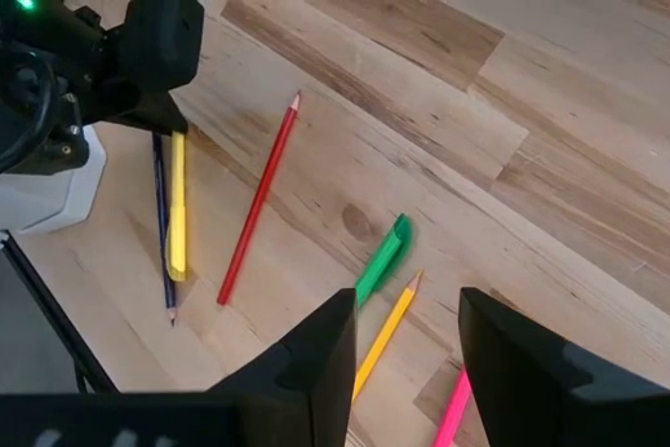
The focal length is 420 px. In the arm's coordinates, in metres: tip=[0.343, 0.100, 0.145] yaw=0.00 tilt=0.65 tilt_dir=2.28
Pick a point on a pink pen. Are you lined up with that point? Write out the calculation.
Pink pen: pixel (447, 437)
Going straight down, the gripper lands at: (506, 293)
Offset right in the picture ≈ -0.036 m
Offset up in the picture ≈ -0.084 m
Picture right, in the arm's axes = (cos(yaw), sin(yaw)) = (cos(0.00), sin(0.00)) = (1.000, 0.000)
Picture up, in the arm's axes = (-sin(yaw), cos(yaw)) = (0.000, 1.000)
Move = offset right * picture right + offset up * picture up = -0.036 * (1.000, 0.000) + (-0.084) * (0.000, 1.000) = (-0.036, -0.084) m
Goal = tip + move = (0.343, 0.100) + (-0.036, -0.084) = (0.307, 0.016) m
Distance to move = sqrt((-0.036)^2 + (-0.084)^2) = 0.091 m
Lined up (within 0.02 m)? 0.091 >= 0.02, so no
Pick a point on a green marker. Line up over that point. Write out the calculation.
Green marker: pixel (395, 246)
Going straight down, the gripper lands at: (506, 293)
Offset right in the picture ≈ -0.065 m
Offset up in the picture ≈ 0.030 m
Picture right, in the arm's axes = (cos(yaw), sin(yaw)) = (cos(0.00), sin(0.00)) = (1.000, 0.000)
Picture up, in the arm's axes = (-sin(yaw), cos(yaw)) = (0.000, 1.000)
Move = offset right * picture right + offset up * picture up = -0.065 * (1.000, 0.000) + 0.030 * (0.000, 1.000) = (-0.065, 0.030) m
Goal = tip + move = (0.343, 0.100) + (-0.065, 0.030) = (0.278, 0.130) m
Distance to move = sqrt((-0.065)^2 + 0.030^2) = 0.072 m
Lined up already (within 0.02 m)? 0.072 >= 0.02, so no
